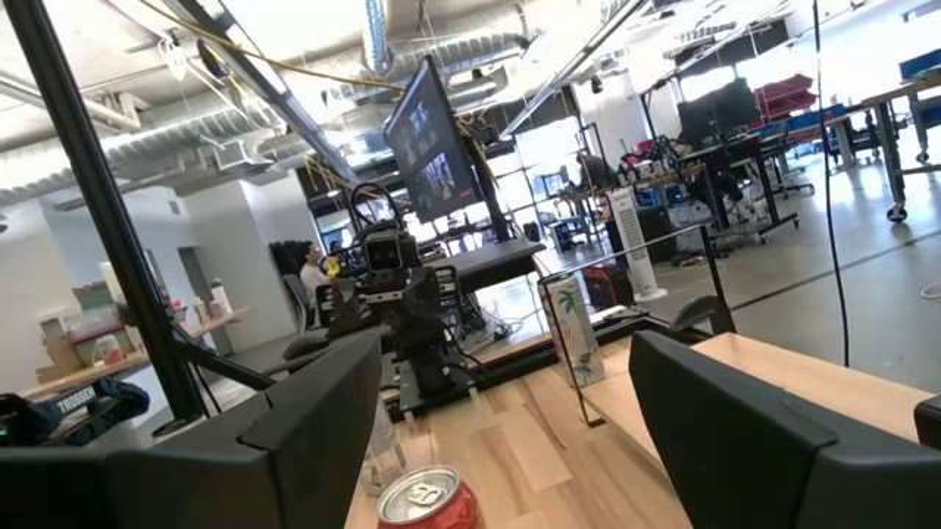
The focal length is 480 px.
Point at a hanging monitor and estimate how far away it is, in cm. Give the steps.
Pixel: (434, 147)
Edges: (405, 91), (452, 212)
Span in the image = √((452 − 405)² + (212 − 91)²) = 130 px
Actual span ≈ 35.5 cm
Distance from the camera = focal length × actual span / span in the image = 480 × 35.5 / 130 = 131.1 cm
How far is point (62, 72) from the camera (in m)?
0.628
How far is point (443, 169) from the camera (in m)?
1.203
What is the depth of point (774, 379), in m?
0.436
